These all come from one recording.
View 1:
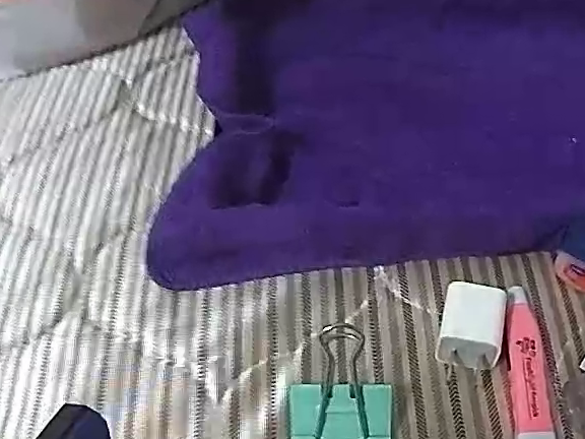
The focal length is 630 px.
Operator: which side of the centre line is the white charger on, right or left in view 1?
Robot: right
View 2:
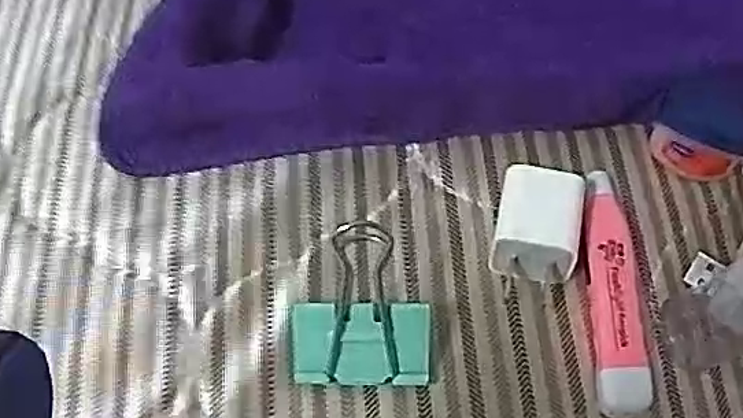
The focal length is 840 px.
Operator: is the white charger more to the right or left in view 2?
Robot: right
